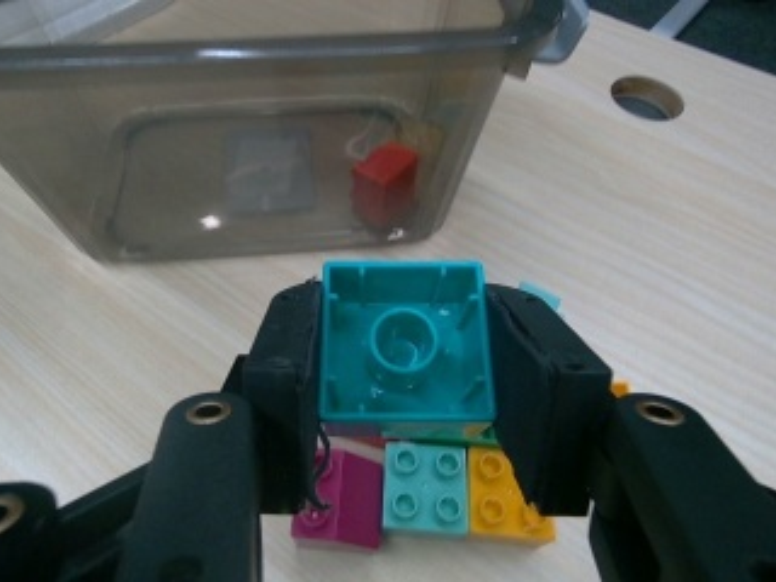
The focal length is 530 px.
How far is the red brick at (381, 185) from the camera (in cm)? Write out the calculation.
True span ≈ 2.7 cm
Opposite edges: (355, 185), (413, 185)
Span in pixels = 413 − 355 = 58 px
Depth = focal length × true span ÷ span in pixels = 530 × 2.7 ÷ 58 = 24.7 cm
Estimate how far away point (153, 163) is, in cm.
21.0
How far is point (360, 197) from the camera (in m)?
0.243
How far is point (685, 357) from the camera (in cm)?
25.4
